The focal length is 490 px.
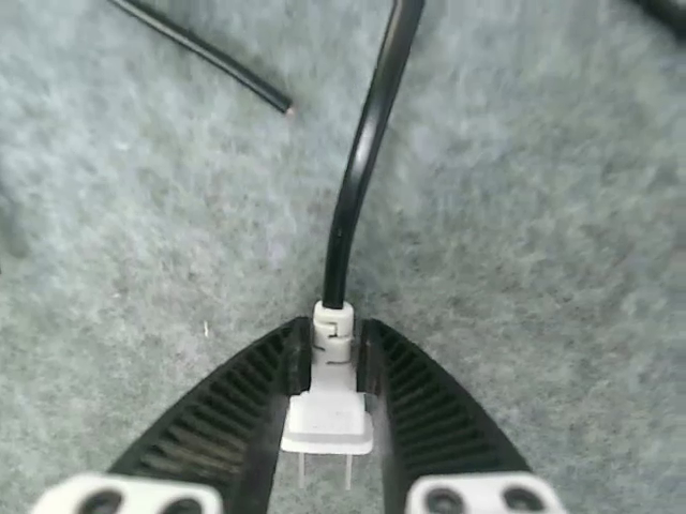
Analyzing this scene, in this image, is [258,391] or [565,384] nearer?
[258,391]

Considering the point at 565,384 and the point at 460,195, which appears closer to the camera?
the point at 460,195

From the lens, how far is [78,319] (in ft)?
0.412

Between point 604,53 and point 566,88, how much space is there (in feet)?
0.034

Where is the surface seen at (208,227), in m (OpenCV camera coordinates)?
(-0.031, -0.006, 0.117)

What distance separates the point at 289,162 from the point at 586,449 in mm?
121

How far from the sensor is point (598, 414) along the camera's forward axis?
14.1 cm

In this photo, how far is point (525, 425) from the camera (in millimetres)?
141

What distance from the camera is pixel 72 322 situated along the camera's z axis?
0.126 metres

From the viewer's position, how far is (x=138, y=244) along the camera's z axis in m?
0.118

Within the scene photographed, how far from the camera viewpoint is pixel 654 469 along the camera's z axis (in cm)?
14.9

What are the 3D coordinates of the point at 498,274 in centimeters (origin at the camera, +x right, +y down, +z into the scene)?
(4.1, 0.6, 12.4)

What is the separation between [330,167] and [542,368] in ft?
0.265

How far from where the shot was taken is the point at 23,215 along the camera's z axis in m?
0.115

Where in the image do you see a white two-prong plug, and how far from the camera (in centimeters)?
(327, 414), 12.8 centimeters

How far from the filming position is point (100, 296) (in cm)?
12.3

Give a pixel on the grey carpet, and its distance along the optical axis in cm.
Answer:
(557, 213), 11.9 cm

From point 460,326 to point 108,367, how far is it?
9.4 centimetres

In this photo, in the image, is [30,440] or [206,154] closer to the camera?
[206,154]
